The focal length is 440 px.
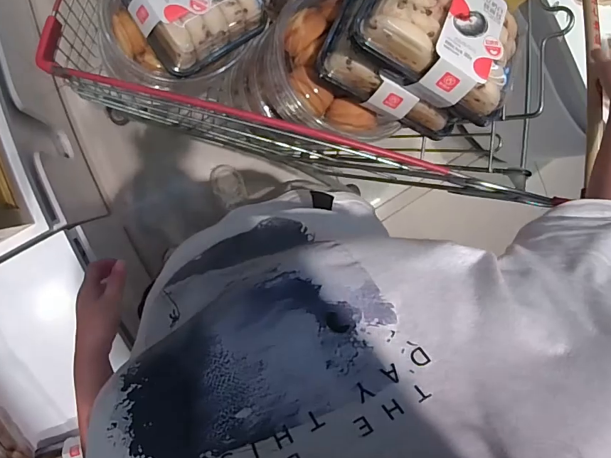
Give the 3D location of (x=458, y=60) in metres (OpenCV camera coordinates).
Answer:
(0.160, -0.172, 0.411)

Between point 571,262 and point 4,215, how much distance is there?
0.68 meters

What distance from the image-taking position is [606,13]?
89.0 cm

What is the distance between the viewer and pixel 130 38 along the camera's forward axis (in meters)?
0.54

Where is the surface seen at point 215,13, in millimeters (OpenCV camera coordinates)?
(-114, -264, 487)

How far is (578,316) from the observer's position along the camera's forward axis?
217 millimetres

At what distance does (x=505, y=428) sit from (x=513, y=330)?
2.36 inches

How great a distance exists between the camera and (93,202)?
1118 millimetres

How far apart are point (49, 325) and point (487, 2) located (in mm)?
758

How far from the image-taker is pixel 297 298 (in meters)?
0.27

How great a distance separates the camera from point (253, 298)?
0.28 meters

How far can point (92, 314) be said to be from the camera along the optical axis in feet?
1.44

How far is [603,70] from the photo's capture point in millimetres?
451

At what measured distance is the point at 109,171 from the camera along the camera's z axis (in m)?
1.21

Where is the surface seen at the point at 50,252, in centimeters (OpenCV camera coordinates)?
(-38.8, 4.9, 58.7)
